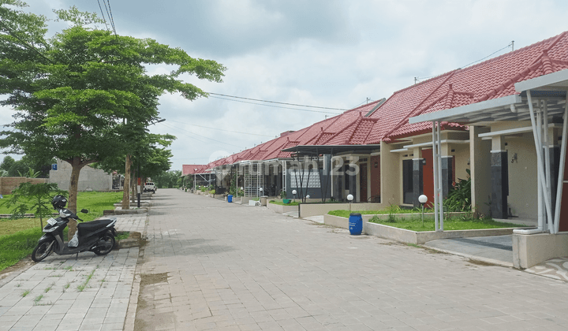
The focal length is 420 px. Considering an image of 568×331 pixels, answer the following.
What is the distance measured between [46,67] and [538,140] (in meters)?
11.1

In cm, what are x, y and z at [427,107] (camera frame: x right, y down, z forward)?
(576, -233, 1670)

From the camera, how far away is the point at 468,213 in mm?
13969

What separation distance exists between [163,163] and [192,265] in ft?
99.7

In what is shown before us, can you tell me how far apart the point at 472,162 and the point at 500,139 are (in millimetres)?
1274

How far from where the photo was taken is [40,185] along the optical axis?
35.4 ft

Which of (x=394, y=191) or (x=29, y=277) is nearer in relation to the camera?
(x=29, y=277)

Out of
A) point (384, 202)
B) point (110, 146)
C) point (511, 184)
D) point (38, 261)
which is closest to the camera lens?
point (38, 261)

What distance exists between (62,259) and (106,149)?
10.3 ft

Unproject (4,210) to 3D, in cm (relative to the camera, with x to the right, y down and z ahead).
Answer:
(-1515, 246, 2250)

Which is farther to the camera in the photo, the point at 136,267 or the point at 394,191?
the point at 394,191

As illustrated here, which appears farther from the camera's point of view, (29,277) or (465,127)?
(465,127)

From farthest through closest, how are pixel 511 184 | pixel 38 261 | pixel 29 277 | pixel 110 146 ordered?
pixel 511 184 → pixel 110 146 → pixel 38 261 → pixel 29 277

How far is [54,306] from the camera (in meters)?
5.78

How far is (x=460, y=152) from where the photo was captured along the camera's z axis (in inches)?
651

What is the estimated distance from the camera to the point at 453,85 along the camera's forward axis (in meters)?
18.4

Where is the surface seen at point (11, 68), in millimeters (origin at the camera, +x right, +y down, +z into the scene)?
(-6726, -2385, 10250)

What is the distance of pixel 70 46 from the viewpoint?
1084cm

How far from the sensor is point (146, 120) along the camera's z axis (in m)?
16.1

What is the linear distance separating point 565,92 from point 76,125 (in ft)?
37.3

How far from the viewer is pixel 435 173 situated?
38.2 feet

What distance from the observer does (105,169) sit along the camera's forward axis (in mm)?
27844

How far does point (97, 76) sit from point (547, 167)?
1037 centimetres
